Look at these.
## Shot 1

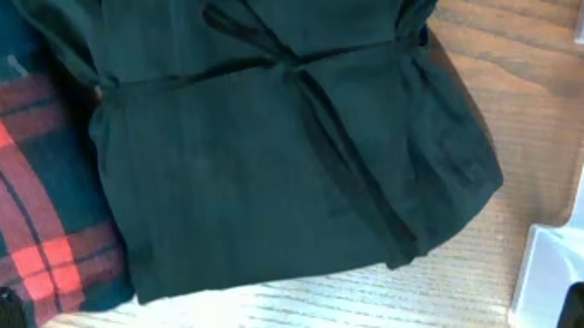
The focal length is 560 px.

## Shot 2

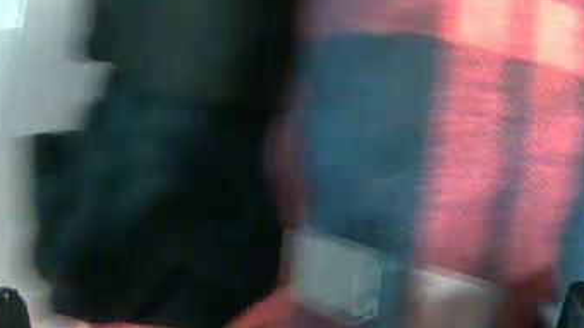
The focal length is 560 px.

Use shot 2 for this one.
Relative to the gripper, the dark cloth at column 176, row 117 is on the left.
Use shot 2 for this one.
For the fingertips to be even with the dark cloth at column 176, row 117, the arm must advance 4.4in.
